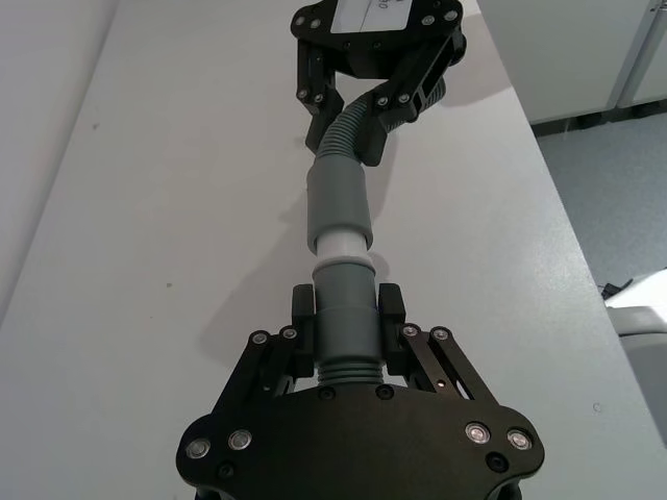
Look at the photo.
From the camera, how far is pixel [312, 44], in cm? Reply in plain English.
The range from the camera to pixel [312, 44] is 21.6 cm.
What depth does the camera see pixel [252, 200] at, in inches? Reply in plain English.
Pixel [252, 200] lies at roughly 14.9 in from the camera.
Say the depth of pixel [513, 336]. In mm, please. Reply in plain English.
The camera is separated from pixel [513, 336] by 273 mm.
